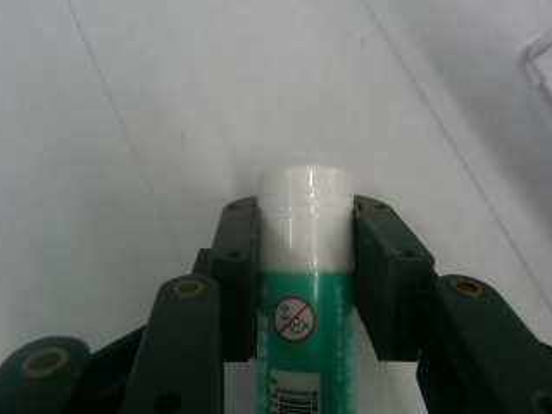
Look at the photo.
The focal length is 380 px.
### I need to know: is point (480,190) nearer the camera than point (395,311) is?
No.

### For my depth test, please say which of point (333,206) and point (332,147) is the farther object.
It's point (332,147).

### From point (452,90), how far is point (150,30)?
It's about 10.2 cm.

